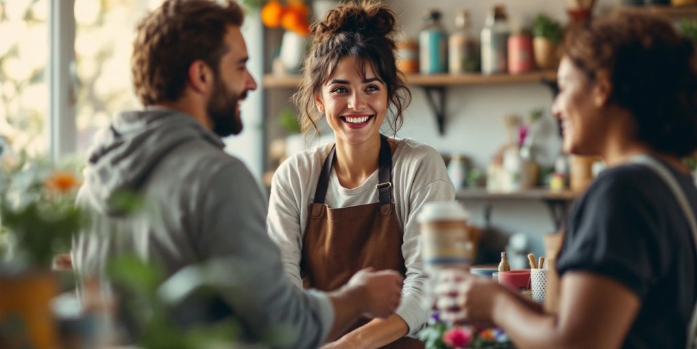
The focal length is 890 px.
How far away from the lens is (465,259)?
151cm

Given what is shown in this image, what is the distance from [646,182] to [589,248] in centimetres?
13

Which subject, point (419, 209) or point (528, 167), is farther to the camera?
point (528, 167)

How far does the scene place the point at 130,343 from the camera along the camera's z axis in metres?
1.33

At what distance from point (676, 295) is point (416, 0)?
3.49 metres

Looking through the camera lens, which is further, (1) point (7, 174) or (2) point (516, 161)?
(2) point (516, 161)

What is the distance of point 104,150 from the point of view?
1583mm

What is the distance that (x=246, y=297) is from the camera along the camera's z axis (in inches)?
56.2

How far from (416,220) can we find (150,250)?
3.03 feet

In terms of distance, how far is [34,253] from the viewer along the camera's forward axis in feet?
3.06

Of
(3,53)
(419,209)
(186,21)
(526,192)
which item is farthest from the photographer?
(526,192)

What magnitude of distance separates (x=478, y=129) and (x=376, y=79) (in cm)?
215

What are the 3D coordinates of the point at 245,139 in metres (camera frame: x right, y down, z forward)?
(-0.53, -0.18, 4.63)

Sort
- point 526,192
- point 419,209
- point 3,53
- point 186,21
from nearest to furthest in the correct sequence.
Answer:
point 186,21
point 419,209
point 3,53
point 526,192

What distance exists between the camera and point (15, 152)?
278 centimetres

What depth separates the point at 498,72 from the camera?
168 inches

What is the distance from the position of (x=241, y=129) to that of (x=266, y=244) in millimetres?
384

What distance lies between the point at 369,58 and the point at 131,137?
103 centimetres

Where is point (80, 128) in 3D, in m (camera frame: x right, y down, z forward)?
(-1.05, -0.18, 3.51)

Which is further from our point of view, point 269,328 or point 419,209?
point 419,209

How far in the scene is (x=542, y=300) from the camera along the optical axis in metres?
2.02

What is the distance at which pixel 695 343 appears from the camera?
1337mm

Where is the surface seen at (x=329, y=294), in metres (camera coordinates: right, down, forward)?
(-0.03, 0.22, 1.61)
